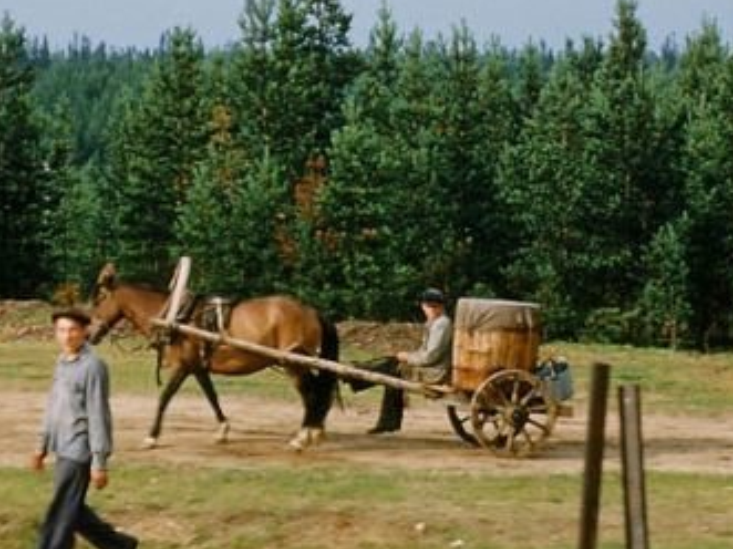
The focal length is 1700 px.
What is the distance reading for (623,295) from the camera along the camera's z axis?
5041 cm

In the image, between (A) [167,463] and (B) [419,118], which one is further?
(B) [419,118]

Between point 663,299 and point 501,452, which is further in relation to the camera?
point 663,299

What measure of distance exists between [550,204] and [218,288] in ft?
32.4

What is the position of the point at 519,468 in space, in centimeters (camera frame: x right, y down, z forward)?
(173, 220, 1980)

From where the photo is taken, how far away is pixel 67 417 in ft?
41.7

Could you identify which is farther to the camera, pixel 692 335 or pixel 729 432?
pixel 692 335

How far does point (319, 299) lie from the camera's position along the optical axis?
49.1m

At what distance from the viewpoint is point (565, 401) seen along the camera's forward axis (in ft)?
75.2

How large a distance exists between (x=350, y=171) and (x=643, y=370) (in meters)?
17.5

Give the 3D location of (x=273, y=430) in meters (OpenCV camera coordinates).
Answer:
(-1.26, 2.10, 23.13)

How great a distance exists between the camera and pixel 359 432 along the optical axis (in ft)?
74.9

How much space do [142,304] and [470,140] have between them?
1248 inches

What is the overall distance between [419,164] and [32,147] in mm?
12861

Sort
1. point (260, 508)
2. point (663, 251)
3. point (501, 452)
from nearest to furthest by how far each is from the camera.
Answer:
1. point (260, 508)
2. point (501, 452)
3. point (663, 251)

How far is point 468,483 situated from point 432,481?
38cm

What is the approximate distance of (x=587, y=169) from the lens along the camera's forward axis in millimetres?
48650

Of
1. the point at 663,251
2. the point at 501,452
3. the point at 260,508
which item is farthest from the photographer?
the point at 663,251

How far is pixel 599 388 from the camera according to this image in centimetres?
1384

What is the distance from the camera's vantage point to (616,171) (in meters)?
49.1

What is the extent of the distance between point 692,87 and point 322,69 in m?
19.1

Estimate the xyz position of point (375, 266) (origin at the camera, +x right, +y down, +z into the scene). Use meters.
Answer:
(0.24, -0.23, 48.51)

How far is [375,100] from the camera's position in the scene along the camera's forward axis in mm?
55062
